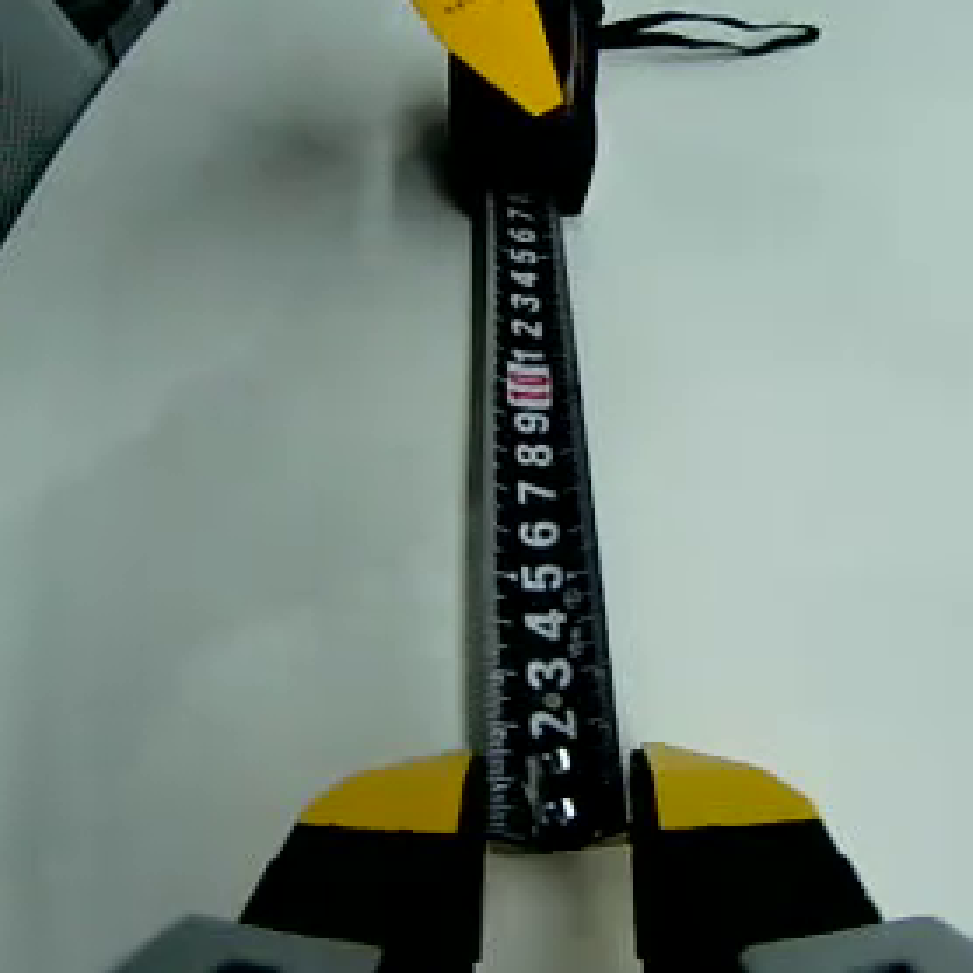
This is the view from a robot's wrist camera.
Let me know the depth of the tape measure at (547,743). I need it in meters.
0.114

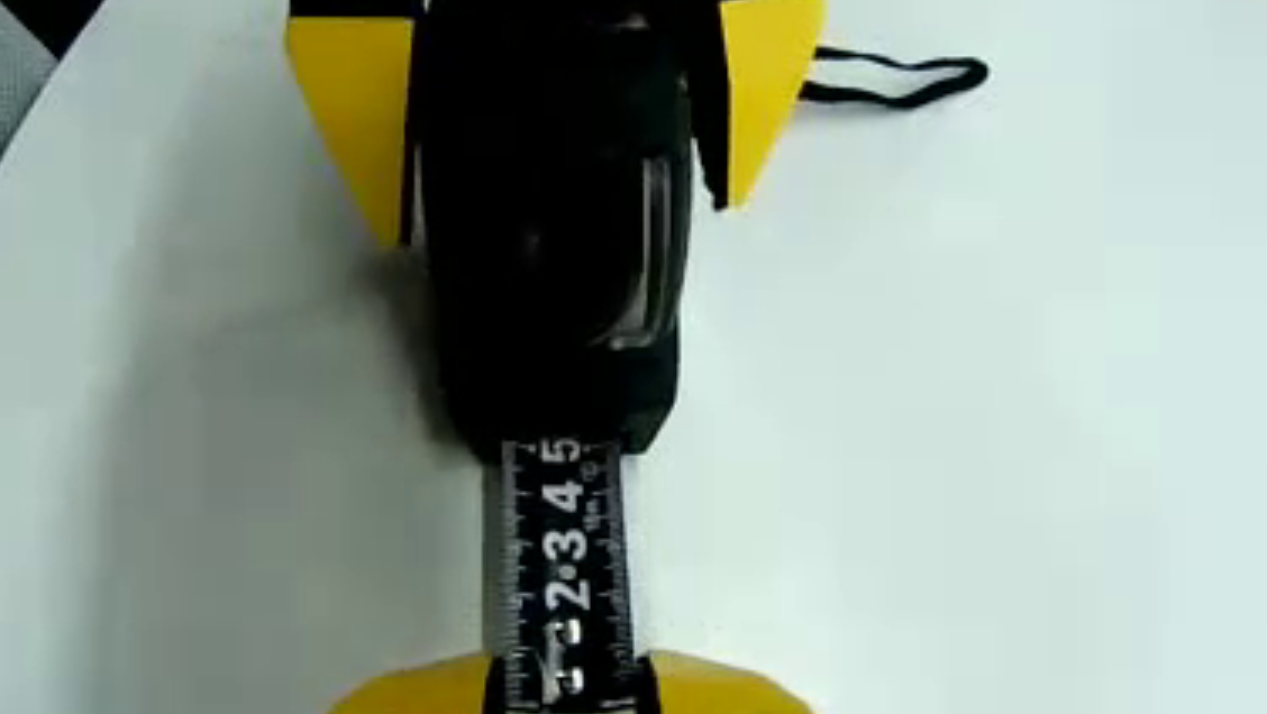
Let me know the depth of the tape measure. I need it in meters.
0.138

